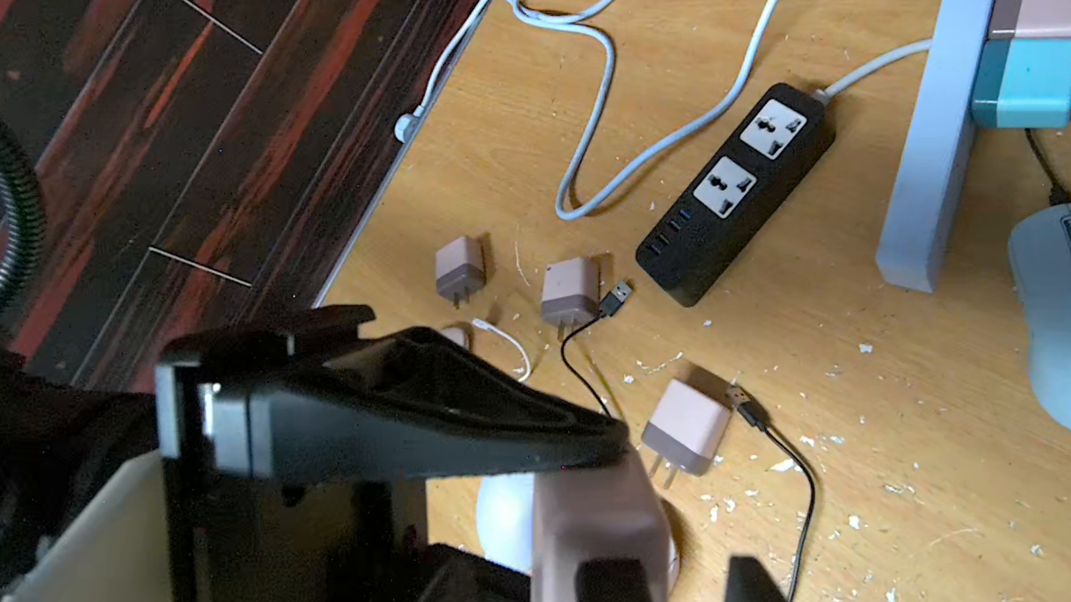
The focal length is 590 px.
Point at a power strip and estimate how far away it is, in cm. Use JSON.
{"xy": [776, 145], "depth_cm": 40.2}
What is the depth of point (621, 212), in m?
0.493
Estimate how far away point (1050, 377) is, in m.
0.285
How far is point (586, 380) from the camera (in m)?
0.453
